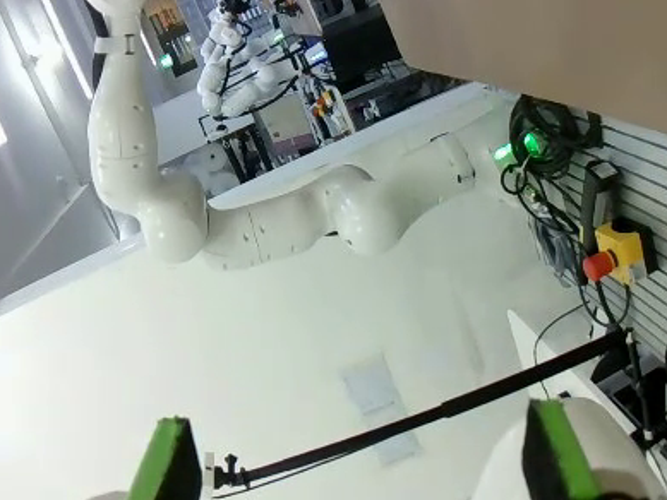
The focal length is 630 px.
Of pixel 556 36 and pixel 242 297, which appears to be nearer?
pixel 556 36

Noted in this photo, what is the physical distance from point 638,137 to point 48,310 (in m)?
1.272

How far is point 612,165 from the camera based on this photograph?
843mm

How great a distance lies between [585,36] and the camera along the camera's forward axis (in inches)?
23.47

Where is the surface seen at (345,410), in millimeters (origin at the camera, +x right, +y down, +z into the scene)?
(30, 376, 1434)

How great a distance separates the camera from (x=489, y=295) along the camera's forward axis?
1.383 metres

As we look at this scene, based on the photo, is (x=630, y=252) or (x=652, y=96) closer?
(x=652, y=96)

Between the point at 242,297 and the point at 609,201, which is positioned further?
the point at 242,297

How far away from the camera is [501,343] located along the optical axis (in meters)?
1.412

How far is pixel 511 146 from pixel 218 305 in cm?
71.7

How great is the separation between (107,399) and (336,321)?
1.939 ft

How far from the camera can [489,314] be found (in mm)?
1395

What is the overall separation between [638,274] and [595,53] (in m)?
0.410

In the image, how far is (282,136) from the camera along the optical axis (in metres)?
3.607

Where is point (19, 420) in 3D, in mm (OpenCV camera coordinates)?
(-806, 449, 1438)

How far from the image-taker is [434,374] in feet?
4.666

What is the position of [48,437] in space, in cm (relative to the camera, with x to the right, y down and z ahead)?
(-72.7, 49.0, 144.7)

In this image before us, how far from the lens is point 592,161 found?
87.8cm

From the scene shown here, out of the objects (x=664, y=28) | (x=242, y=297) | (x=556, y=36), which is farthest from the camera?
(x=242, y=297)

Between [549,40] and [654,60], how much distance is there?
0.629ft

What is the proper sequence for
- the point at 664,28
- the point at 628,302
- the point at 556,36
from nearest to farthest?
1. the point at 664,28
2. the point at 556,36
3. the point at 628,302

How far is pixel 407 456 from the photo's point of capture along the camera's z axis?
1485 mm

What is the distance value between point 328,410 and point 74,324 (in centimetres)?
63.0
